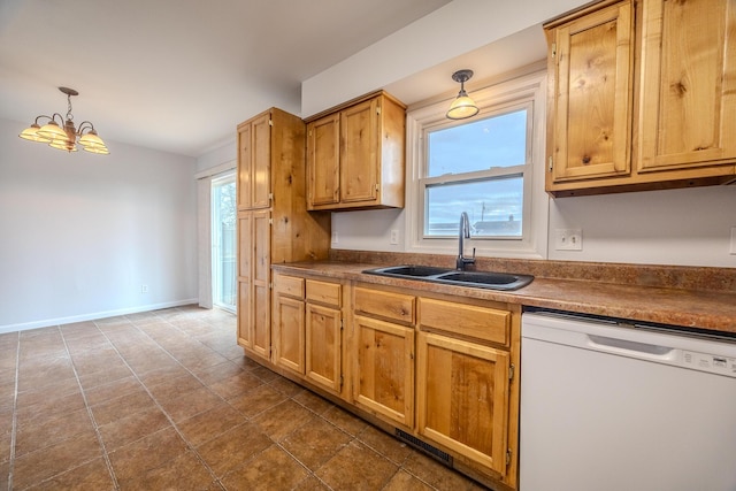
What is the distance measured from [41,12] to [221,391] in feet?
9.02

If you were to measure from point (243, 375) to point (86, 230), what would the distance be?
11.2 feet

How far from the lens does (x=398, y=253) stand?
2.34 metres

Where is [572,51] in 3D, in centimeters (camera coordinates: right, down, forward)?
(97, -92, 136)

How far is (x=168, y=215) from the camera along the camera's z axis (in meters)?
4.70

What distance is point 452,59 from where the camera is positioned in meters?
1.69

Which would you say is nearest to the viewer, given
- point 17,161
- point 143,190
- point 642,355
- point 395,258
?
point 642,355

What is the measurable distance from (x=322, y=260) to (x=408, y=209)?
0.98 meters

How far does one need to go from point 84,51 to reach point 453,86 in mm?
2749

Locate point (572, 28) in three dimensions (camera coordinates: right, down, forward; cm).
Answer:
(96, -102, 135)

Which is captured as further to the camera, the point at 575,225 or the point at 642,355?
the point at 575,225

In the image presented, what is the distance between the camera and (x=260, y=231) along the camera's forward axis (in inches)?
99.5

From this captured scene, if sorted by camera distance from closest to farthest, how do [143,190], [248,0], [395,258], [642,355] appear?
1. [642,355]
2. [248,0]
3. [395,258]
4. [143,190]

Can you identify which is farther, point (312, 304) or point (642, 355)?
point (312, 304)

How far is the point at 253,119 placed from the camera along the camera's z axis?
8.45 ft

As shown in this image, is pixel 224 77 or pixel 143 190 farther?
pixel 143 190

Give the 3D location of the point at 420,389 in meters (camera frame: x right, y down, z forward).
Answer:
(0.28, 0.76, 1.52)

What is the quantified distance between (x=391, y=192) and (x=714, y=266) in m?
1.73

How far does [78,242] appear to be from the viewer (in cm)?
388

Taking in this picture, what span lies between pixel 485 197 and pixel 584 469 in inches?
59.3

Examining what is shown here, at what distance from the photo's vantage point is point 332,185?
241cm

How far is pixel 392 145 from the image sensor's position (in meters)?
2.20

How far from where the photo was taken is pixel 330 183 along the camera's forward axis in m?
2.43
